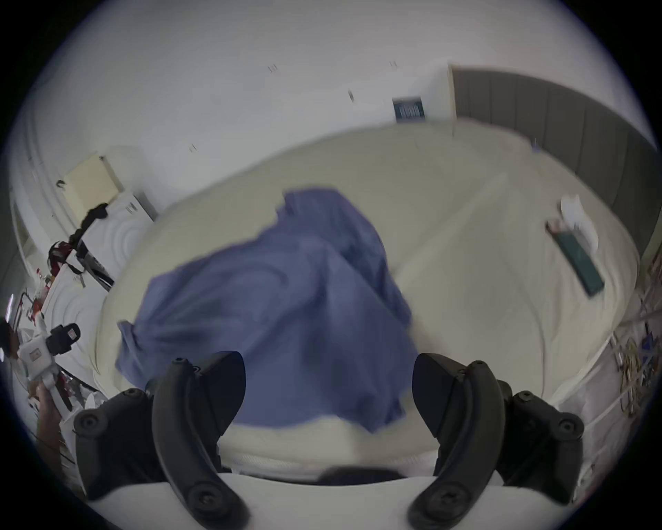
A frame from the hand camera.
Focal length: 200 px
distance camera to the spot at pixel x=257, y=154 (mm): 969
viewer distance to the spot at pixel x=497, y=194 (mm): 291
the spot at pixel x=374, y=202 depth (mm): 365
